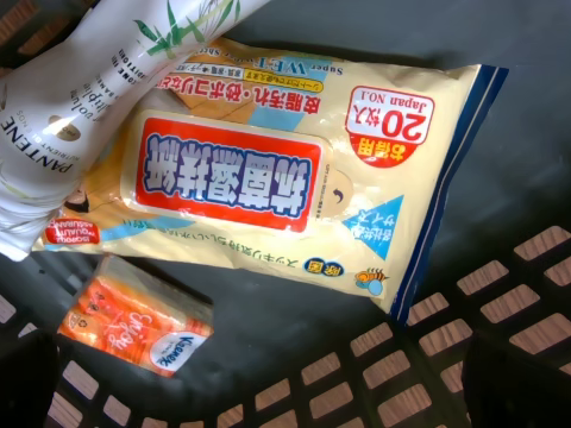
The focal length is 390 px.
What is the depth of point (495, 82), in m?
0.173
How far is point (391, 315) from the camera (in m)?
0.215
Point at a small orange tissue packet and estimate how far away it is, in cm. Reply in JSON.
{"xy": [136, 323], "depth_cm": 21.4}
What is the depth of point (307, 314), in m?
0.249
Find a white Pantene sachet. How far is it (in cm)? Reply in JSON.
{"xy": [74, 107], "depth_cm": 13.6}
